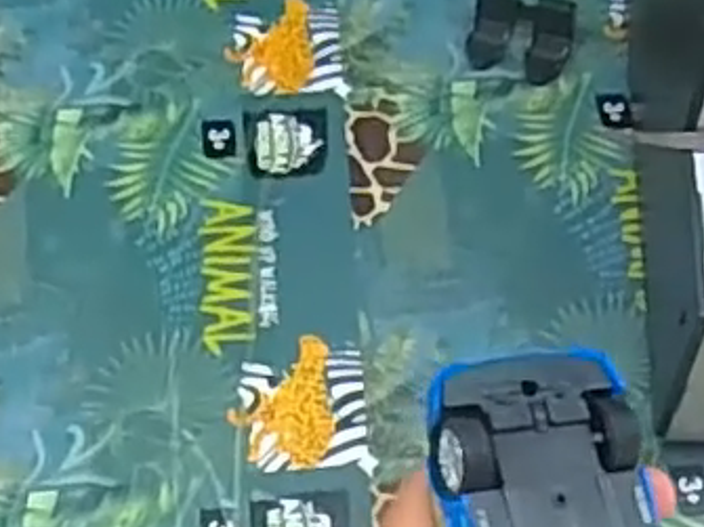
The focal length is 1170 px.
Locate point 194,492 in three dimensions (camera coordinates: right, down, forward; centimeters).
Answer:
(-4.7, 6.9, 35.4)

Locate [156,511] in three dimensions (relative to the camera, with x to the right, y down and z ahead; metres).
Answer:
(-0.058, 0.074, 0.352)

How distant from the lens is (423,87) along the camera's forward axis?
1.415 feet

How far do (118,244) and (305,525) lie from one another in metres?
0.120

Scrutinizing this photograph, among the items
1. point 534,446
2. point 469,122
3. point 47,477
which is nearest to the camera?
point 534,446

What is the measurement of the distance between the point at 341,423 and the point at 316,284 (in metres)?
0.051

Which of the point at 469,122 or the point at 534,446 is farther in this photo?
the point at 469,122

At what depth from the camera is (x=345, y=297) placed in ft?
1.268

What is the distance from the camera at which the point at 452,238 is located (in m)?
0.397

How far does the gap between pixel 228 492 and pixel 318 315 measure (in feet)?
0.216

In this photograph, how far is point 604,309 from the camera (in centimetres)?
37.7

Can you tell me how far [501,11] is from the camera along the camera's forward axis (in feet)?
1.442

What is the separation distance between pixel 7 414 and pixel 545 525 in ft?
0.597

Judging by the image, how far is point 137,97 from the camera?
0.436 m

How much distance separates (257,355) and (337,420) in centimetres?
3.5

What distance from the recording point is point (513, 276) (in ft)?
1.271

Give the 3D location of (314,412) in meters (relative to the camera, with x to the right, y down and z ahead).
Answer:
(-0.012, 0.047, 0.366)

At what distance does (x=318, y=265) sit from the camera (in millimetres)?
394

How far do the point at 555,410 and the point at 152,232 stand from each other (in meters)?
0.172

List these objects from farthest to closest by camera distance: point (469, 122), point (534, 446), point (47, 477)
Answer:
point (469, 122) → point (47, 477) → point (534, 446)

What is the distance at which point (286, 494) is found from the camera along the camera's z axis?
352 millimetres

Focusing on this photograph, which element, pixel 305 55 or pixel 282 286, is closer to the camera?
pixel 282 286

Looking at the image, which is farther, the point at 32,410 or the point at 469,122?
the point at 469,122
